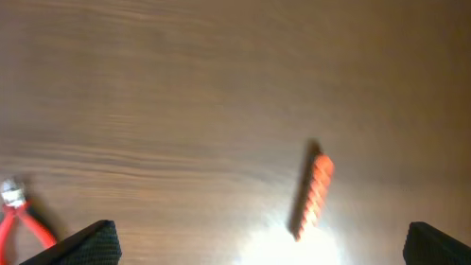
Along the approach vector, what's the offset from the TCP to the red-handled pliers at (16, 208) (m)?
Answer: 0.188 meters
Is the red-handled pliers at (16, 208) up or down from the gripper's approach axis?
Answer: down
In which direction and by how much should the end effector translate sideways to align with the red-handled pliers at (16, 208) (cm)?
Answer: left by 26.4 centimeters
